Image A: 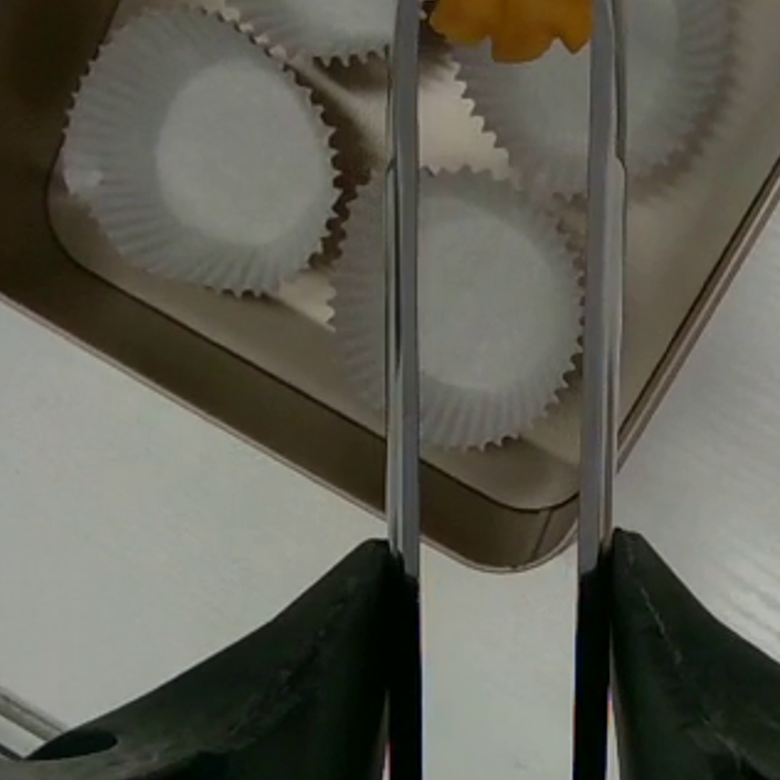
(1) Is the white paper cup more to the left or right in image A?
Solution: left
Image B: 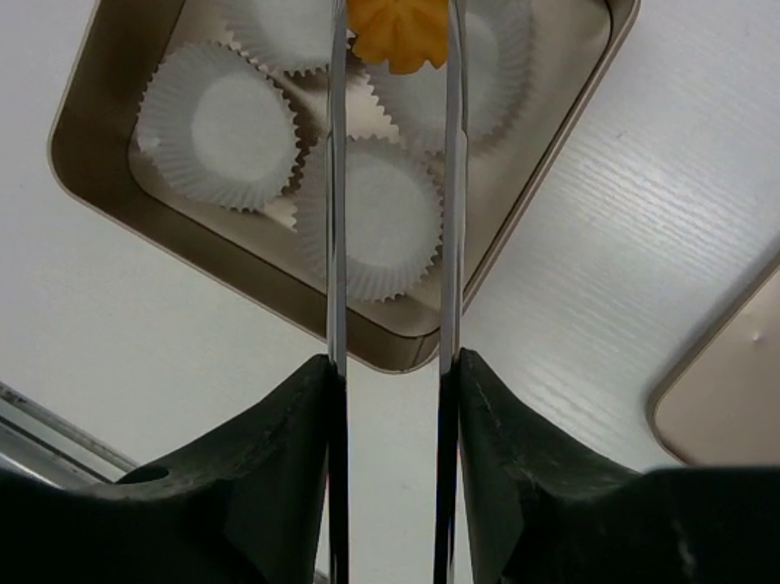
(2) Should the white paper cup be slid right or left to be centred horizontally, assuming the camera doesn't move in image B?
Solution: right
